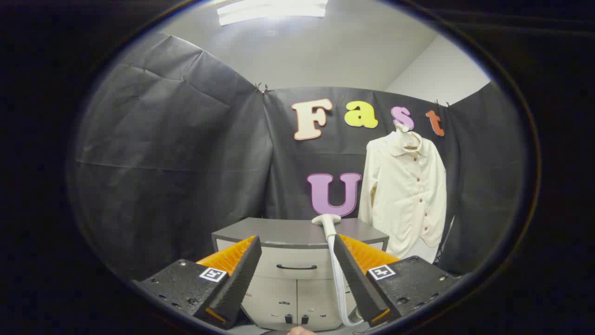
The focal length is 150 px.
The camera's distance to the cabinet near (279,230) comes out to 479 millimetres.
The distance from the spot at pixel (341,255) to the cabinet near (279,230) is 404 millimetres.
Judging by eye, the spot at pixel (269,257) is 348 millimetres from the camera.
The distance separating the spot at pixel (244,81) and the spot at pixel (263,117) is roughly 317 millimetres.
